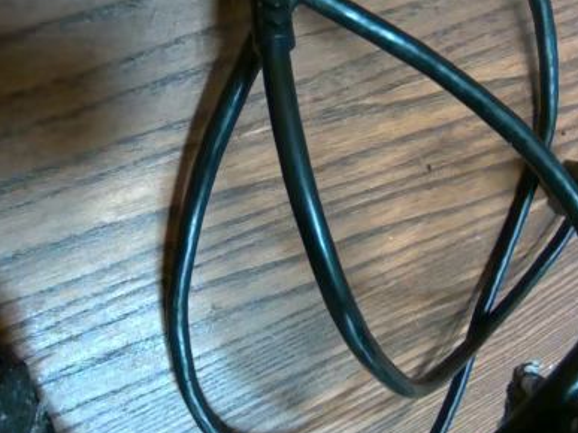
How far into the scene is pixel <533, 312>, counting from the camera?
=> 192 mm.
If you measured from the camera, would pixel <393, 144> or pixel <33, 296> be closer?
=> Pixel <33, 296>.
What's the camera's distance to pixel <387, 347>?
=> 157 mm.
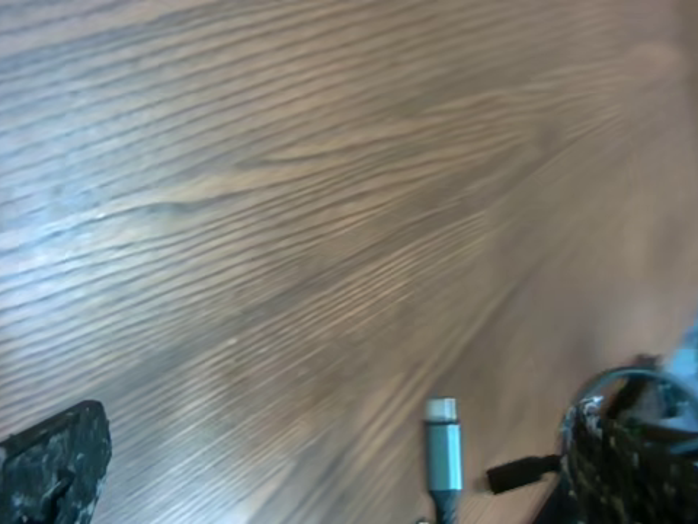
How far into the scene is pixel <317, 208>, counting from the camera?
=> 283 mm.
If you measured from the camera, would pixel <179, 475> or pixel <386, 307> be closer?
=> Pixel <179, 475>.
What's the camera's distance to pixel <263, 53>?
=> 263 mm.
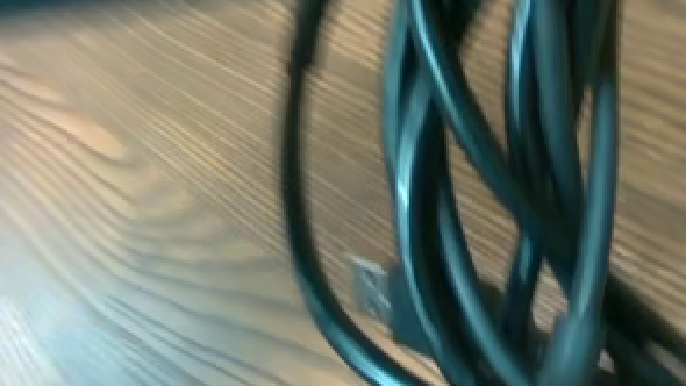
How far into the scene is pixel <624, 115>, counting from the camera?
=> 245 mm.
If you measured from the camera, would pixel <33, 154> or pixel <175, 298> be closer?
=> Pixel <175, 298>.
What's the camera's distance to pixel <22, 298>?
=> 462 mm.
